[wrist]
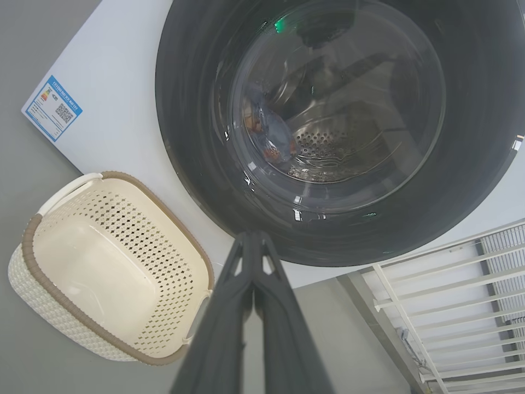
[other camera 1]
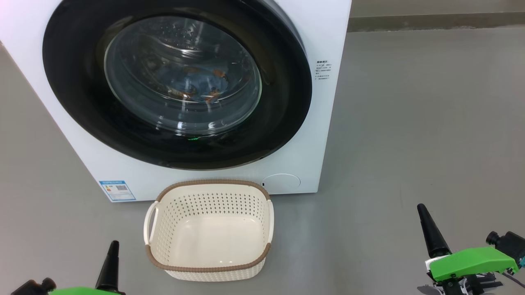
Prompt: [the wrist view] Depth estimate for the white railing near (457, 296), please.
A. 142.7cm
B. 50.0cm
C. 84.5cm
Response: A

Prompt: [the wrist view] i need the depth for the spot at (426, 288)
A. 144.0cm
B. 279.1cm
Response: A

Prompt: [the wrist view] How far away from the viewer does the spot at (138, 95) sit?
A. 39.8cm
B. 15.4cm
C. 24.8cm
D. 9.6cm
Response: A

